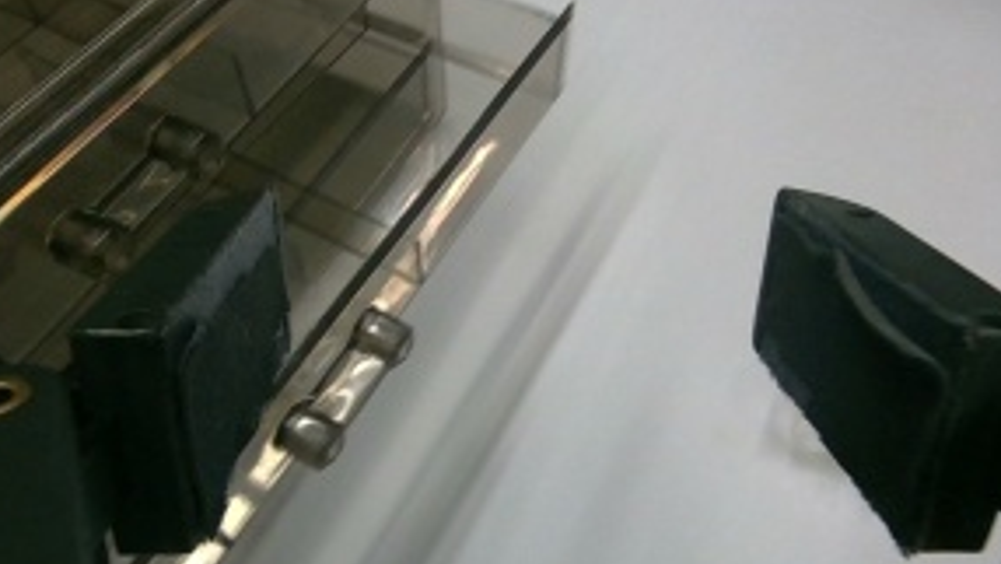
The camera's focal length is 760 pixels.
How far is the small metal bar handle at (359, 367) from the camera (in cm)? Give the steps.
Real size ≈ 3.4 cm
Opposite edges: (296, 457), (395, 317)
Size in pixels = √((395 - 296)² + (457 - 317)²) = 171 px
Distance from the camera = focal length × real size / size in pixels = 760 × 3.4 / 171 = 15.1 cm
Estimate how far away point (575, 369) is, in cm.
21.3
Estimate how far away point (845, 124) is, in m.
0.267
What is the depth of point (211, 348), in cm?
8.1
